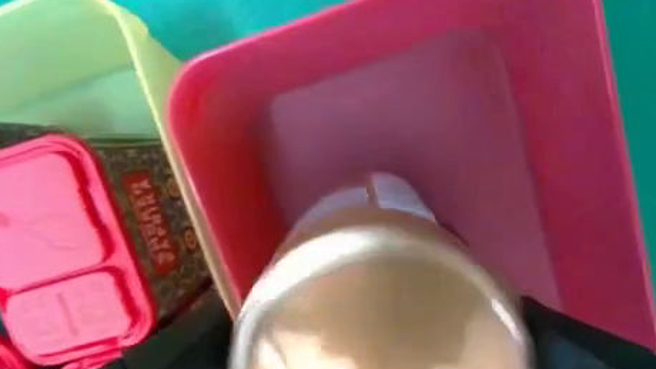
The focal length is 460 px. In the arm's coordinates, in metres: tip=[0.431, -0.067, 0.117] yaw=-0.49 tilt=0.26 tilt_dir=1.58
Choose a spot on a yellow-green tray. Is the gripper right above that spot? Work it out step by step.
Yellow-green tray: pixel (36, 52)
Spot straight below the gripper: (367, 322)
Offset right in the picture ≈ -0.115 m
Offset up in the picture ≈ 0.079 m
Picture right, in the arm's axes = (cos(yaw), sin(yaw)) = (cos(-0.49), sin(-0.49)) = (0.882, -0.471)
Picture up, in the arm's axes = (-sin(yaw), cos(yaw)) = (0.471, 0.882)
Move = offset right × picture right + offset up × picture up = -0.115 × (0.882, -0.471) + 0.079 × (0.471, 0.882) = (-0.064, 0.124) m
New position = tip + move = (0.431, -0.067) + (-0.064, 0.124) = (0.367, 0.057) m
Distance to move = √((-0.064)² + 0.124²) = 0.140 m
Lined up (within 0.02 m)? 0.140 ≥ 0.02, so no
